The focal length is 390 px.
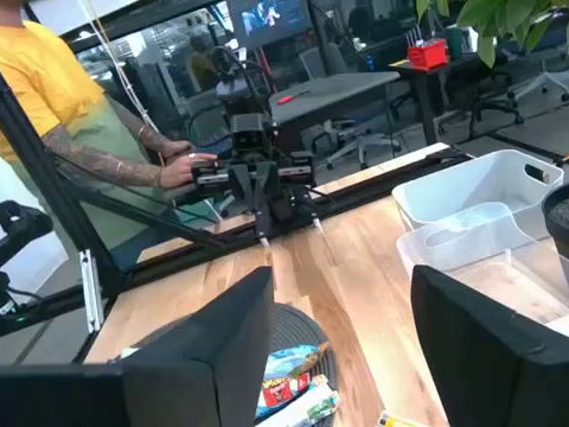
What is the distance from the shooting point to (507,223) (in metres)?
0.46

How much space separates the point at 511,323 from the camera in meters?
0.07

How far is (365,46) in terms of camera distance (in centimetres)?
334.6

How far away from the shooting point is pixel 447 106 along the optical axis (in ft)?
11.27

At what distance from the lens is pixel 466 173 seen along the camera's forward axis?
569 millimetres

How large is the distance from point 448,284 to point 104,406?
0.246 feet

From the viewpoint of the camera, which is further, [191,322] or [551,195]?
[551,195]

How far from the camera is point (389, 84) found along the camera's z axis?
1156 millimetres

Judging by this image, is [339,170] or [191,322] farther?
[339,170]

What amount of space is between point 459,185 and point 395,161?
1.026ft

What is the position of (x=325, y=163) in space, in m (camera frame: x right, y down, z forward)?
(0.386, -0.466, 3.553)

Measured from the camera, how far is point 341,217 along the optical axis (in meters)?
0.74

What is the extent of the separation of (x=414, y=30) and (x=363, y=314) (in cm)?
250.4

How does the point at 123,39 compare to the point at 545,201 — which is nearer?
the point at 545,201

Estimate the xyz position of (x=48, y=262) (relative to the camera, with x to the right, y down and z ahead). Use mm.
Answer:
(-1785, 373, 2989)

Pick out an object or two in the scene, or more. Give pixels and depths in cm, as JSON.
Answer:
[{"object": "mat", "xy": [302, 330], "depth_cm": 48.9}]

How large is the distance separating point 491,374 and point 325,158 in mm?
3551

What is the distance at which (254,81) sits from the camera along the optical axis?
2.037ft
